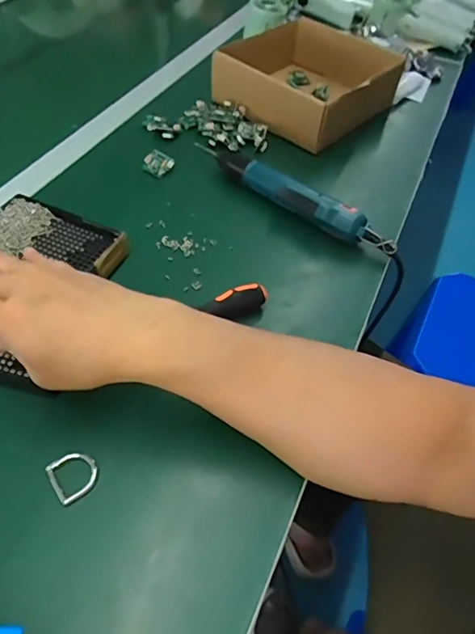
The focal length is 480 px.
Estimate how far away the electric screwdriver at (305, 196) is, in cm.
54.9
